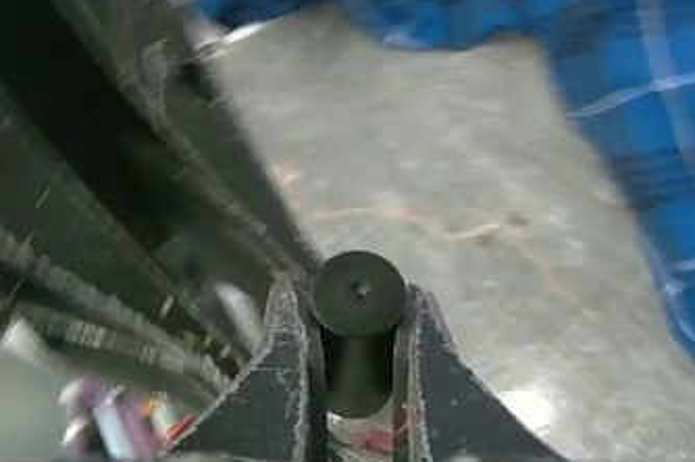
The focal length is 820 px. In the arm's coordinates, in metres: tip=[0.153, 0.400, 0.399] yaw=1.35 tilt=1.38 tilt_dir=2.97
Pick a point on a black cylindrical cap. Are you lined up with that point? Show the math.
Black cylindrical cap: at (356, 294)
Spot straight below the gripper: (368, 306)
Error right in the picture ≈ 0.005 m
Error up in the picture ≈ -0.007 m
Picture right, in the arm's axes = (cos(yaw), sin(yaw)) = (cos(1.35), sin(1.35)) = (0.219, 0.976)
Picture up, in the arm's axes = (-sin(yaw), cos(yaw)) = (-0.976, 0.219)
Move = error right × picture right + error up × picture up = 0.005 × (0.219, 0.976) + (-0.007) × (-0.976, 0.219) = (0.008, 0.003) m
Goal = tip + move = (0.153, 0.400) + (0.008, 0.003) = (0.161, 0.403) m
Distance to move = √(0.008² + 0.003²) = 0.009 m
Lined up (within 0.02 m)? 0.009 < 0.02, so yes
